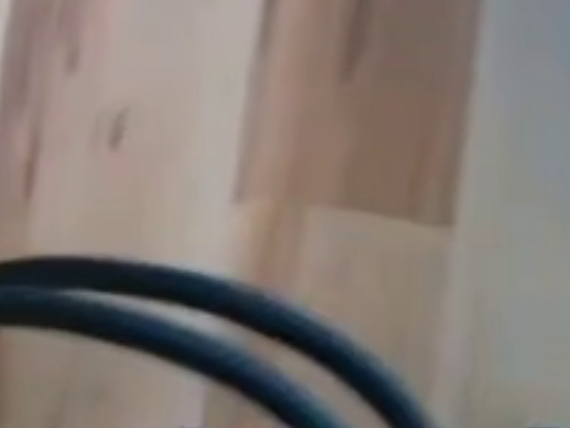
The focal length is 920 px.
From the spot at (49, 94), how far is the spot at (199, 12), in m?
As the crow flies, the spot at (49, 94) to the spot at (199, 12) is 0.032 m.
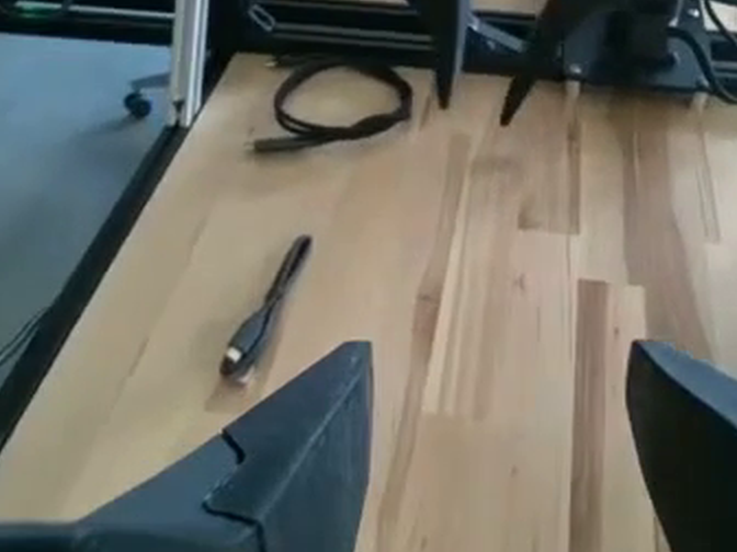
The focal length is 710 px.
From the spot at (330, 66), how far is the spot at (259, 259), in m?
As the crow flies, the spot at (330, 66) to the spot at (259, 259) is 0.228 m.
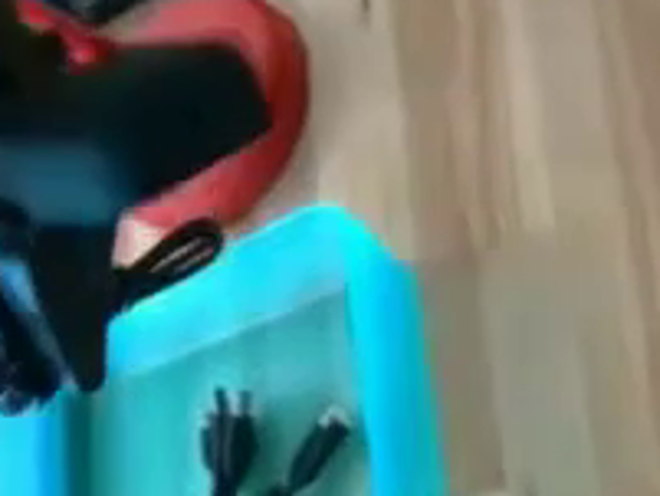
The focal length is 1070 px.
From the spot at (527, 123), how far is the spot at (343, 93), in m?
As the crow flies, the spot at (527, 123) to the spot at (343, 93) is 0.126 m.
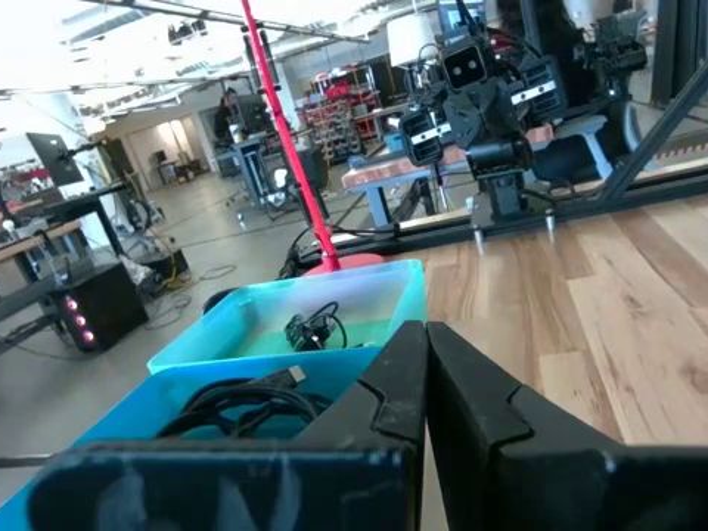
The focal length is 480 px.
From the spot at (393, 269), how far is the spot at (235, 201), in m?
As the crow flies, the spot at (393, 269) to the spot at (235, 201) is 5.744 m.
